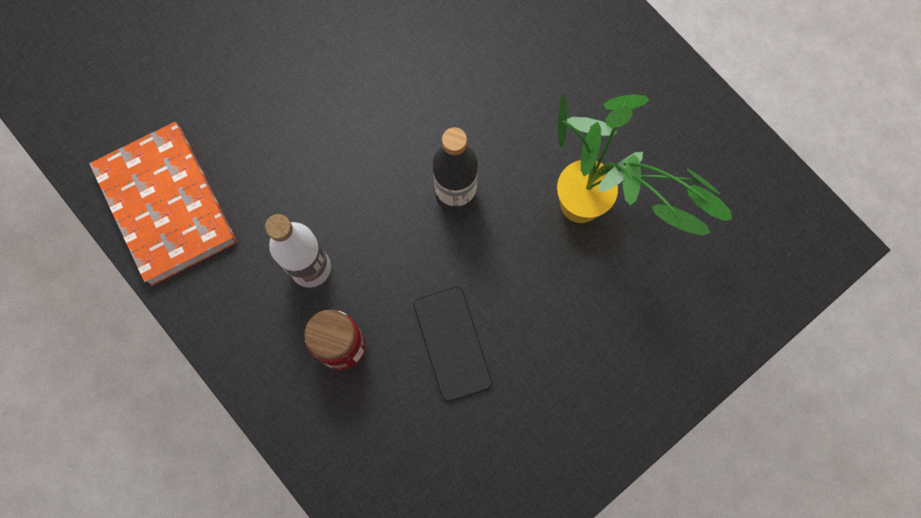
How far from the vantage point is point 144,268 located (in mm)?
1256

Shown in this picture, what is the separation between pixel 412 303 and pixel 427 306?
0.91 inches

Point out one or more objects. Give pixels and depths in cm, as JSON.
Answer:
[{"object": "bottle", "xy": [297, 251], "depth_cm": 112.0}, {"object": "jar", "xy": [334, 339], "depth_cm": 113.6}]

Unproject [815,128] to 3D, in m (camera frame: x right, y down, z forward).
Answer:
(0.859, -0.316, 2.143)

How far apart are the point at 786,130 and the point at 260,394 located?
58.35 inches

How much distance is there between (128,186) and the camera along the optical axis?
4.210ft

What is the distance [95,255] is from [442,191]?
47.44 inches

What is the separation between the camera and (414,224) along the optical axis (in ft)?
4.261

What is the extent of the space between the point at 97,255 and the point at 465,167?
4.183 feet

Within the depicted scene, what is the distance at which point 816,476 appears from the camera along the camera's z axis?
1.961 m

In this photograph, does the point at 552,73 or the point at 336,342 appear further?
the point at 552,73

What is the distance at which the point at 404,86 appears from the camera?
1347mm

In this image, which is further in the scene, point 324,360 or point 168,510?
point 168,510

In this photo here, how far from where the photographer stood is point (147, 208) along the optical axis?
4.185 ft

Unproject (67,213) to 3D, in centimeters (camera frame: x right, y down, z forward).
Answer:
(-93.2, -10.8, 210.2)

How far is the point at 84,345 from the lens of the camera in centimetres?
203.2

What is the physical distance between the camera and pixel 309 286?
127.3 centimetres

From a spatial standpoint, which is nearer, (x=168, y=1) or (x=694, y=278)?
(x=694, y=278)
